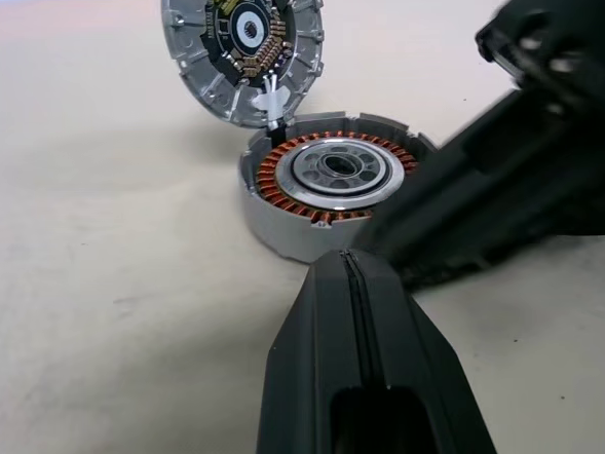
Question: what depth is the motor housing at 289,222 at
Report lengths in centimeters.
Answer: 16.2 centimeters.

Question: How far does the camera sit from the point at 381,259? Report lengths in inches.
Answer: 3.9 inches.

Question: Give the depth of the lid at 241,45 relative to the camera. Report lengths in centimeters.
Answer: 19.5 centimeters.

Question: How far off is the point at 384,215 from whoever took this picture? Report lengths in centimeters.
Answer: 10.6 centimeters.

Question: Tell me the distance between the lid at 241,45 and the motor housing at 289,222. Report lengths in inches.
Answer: 3.7 inches.

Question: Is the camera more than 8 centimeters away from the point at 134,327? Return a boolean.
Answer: True

